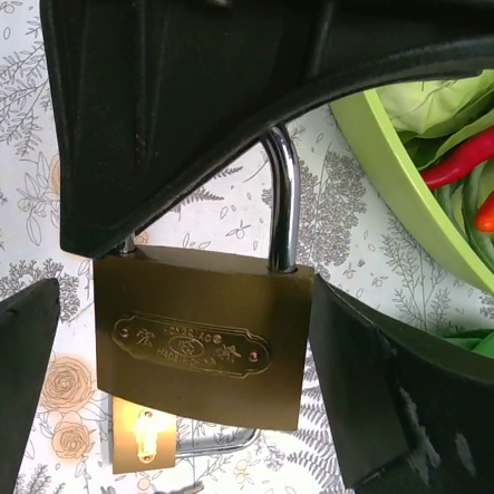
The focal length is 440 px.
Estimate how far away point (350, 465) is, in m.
0.108
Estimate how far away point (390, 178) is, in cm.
30.0
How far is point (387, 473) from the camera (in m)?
0.088
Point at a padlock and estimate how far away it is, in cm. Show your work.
Pixel: (201, 329)
Edges: (97, 260), (311, 282)
Span in the image = √((311 − 97)² + (282 − 260)²) = 215 px
Actual span ≈ 6.2 cm
Depth = focal length × actual span ÷ span in the image = 440 × 6.2 ÷ 215 = 12.7 cm
